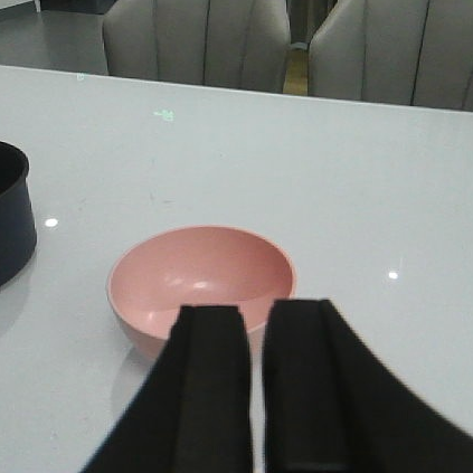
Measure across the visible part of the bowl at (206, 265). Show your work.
True size ~ 13.4 cm
Opposite edges: (109, 296), (294, 284)
Size in the image = sqrt((294 - 109)**2 + (296 - 284)**2) = 185 px
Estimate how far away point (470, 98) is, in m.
1.171
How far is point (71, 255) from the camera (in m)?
0.513
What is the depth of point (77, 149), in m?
0.726
